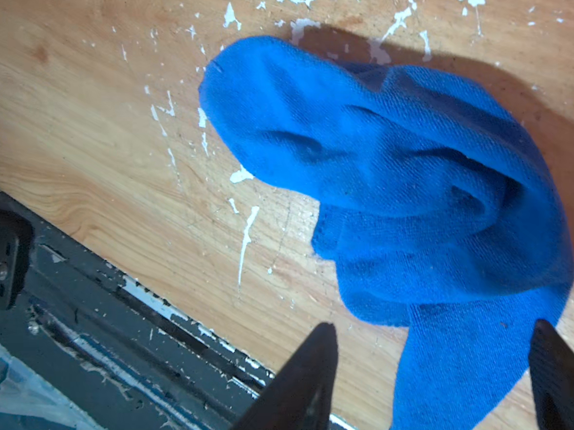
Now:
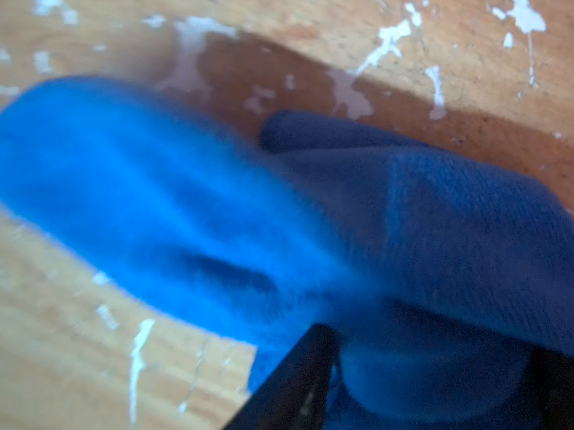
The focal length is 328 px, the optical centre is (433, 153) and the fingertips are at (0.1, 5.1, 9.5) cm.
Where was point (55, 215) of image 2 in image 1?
[228, 112]
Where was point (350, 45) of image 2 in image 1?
[379, 24]
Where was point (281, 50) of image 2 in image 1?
[342, 32]
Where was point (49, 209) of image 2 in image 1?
[227, 109]
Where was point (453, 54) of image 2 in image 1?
[434, 23]
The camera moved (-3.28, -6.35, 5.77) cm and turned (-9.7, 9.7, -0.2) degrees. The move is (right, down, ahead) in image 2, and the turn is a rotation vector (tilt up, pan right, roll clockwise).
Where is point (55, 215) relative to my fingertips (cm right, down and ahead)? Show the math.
Same point in image 1: (228, 112)
Lens distortion: small
Corrected for the turn = (228, 112) rotated by (9.7, -9.7, 0.2) degrees = (130, 43)
Shift in y = 43 - 215 = -172 px
Pixels from centre = 43 - 153 = -110 px
Depth = (focal length * move down - pixels from centre * move ahead) / shift = (328 * (-6.35) - (-110) * 5.77) / (-172) = (-2082.8 - (-634.7)) / (-172) = -1448.1 / (-172) = 8.4 cm
Right of the camera = (x - centre x) * depth / focal length = (55 - 433) * 8.4 / 328 = -9.7 cm
Down from the camera = (y - centre y) * depth / focal length = (215 - 153) * 8.4 / 328 = 1.6 cm
Offset = (right, down, depth) - fingertips = (-9.7, 1.6, 8.4) - (0.1, 5.1, 9.5) = (-9.8, -3.5, -1.1) cm
Would the fingertips close on that exact spot? no
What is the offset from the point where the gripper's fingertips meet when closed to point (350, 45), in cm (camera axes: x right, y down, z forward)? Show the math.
Same point in image 1: (379, 24)
Lens distortion: small, but non-square pixels can throw off triangulation
Depth by eye ~ 9.9 cm
Right of the camera ~ -2.5 cm
Down from the camera ~ -3.0 cm
Offset = (right, down, depth) - fingertips = (-2.5, -3.0, 9.9) - (0.1, 5.1, 9.5) = (-2.6, -8.1, 0.4) cm
Would the fingertips close on that exact spot? no
